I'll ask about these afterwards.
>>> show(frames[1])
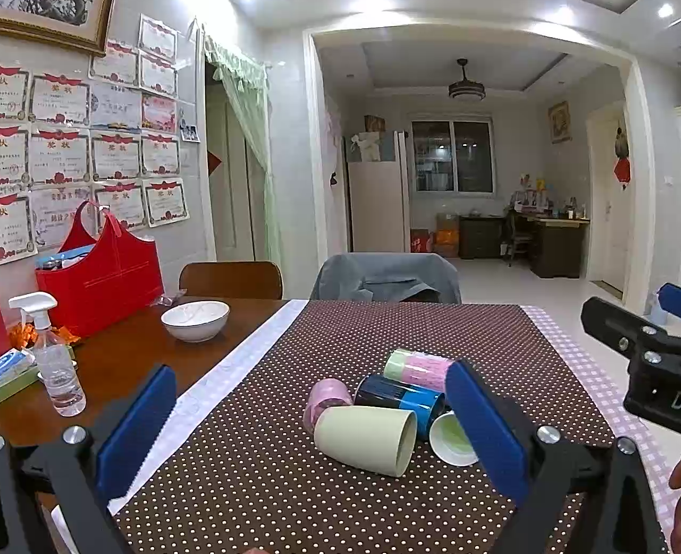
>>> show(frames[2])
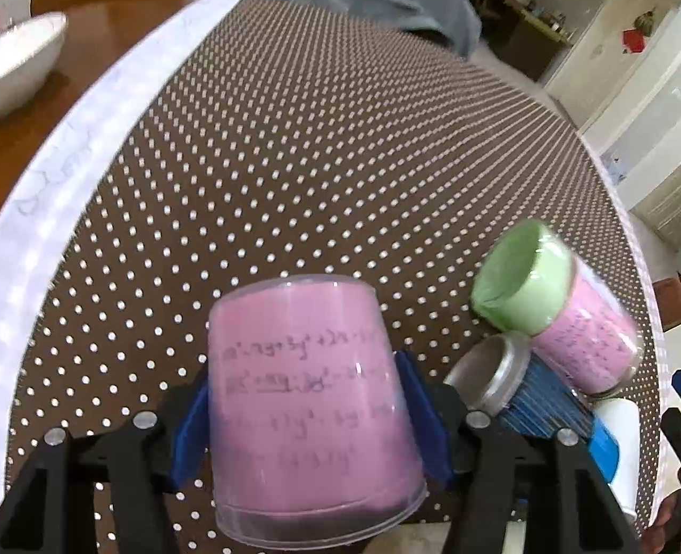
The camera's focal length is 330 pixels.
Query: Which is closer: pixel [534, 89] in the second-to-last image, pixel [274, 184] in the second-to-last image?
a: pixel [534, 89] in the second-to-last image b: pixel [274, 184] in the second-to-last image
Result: b: pixel [274, 184] in the second-to-last image
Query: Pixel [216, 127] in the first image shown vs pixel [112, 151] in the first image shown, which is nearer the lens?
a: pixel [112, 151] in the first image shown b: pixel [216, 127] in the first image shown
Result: a: pixel [112, 151] in the first image shown
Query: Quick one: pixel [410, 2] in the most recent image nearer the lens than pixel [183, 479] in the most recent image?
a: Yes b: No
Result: b: No
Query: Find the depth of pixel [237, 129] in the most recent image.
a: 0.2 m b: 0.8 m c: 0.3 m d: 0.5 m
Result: a: 0.2 m
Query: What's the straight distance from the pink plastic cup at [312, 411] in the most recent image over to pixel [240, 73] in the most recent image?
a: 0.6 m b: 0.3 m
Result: b: 0.3 m
